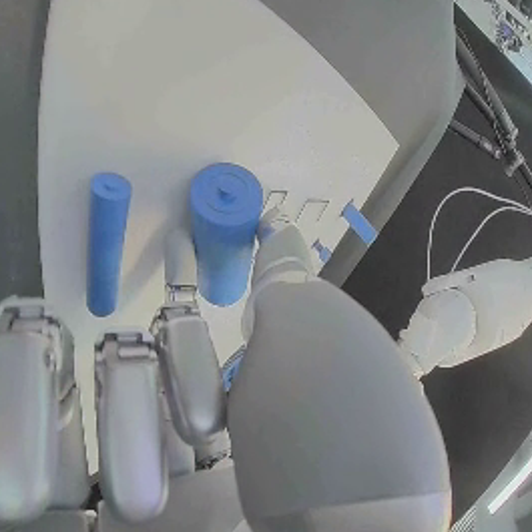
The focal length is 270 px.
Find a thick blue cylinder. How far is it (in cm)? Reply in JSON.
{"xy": [221, 227], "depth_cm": 11.1}
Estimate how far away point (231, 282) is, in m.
0.139
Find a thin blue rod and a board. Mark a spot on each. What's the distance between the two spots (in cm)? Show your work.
Thin blue rod: at (107, 241), depth ≈ 8.8 cm
Board: at (167, 67), depth ≈ 7.5 cm
Offset across the image ≈ 5.1 cm
Depth offset = 8.8 − 7.5 = 1.3 cm
Total distance = √(offset across the image² + depth offset²) = √(5.1² + 1.3²) = 5.3 cm
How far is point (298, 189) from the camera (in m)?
0.189
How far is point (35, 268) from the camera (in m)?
0.090
